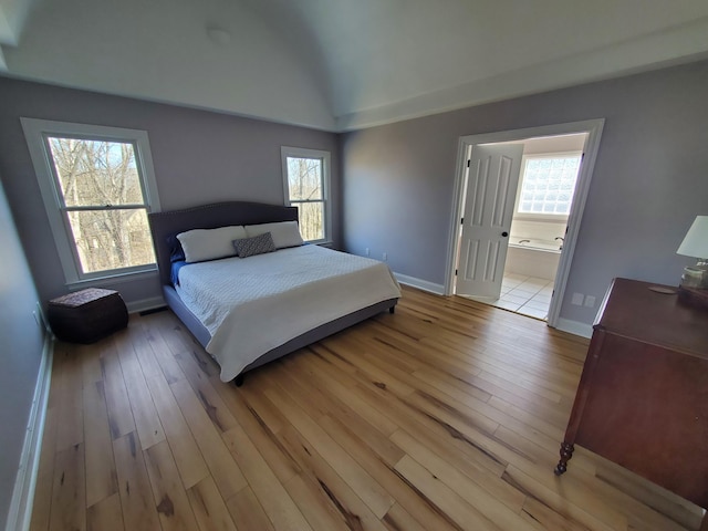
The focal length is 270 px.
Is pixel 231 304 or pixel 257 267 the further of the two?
pixel 257 267

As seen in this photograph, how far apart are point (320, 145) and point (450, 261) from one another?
276cm

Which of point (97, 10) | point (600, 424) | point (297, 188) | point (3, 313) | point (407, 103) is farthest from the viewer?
point (297, 188)

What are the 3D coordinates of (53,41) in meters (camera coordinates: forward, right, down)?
(2.28, -2.49, -1.86)

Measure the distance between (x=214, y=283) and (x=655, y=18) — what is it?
12.4ft

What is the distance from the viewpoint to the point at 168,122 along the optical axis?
9.99 ft

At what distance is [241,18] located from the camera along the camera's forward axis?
296cm

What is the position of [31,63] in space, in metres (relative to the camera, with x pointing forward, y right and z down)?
(2.23, -2.62, -1.64)

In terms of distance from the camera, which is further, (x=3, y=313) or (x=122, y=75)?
(x=122, y=75)

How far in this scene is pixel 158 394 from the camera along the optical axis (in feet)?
6.38

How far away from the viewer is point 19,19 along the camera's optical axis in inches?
82.0

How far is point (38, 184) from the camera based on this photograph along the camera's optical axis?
250cm

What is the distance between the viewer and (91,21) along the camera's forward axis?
93.0 inches

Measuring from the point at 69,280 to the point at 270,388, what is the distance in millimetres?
2516

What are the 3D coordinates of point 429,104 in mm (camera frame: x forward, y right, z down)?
(3225, 891, -1893)

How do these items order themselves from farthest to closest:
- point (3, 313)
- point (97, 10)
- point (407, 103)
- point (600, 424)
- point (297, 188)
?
point (297, 188), point (407, 103), point (97, 10), point (3, 313), point (600, 424)

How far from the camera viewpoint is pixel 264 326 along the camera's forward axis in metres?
2.07

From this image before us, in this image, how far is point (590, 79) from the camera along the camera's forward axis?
229 centimetres

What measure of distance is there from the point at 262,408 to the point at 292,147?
11.7 feet

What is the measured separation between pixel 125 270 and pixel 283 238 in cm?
180

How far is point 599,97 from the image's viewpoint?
233cm

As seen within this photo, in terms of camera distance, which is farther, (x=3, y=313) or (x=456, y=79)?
(x=456, y=79)

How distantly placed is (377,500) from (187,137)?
3818 mm
